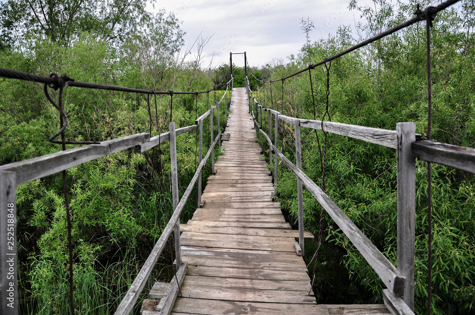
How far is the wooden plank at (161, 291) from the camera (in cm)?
207.8
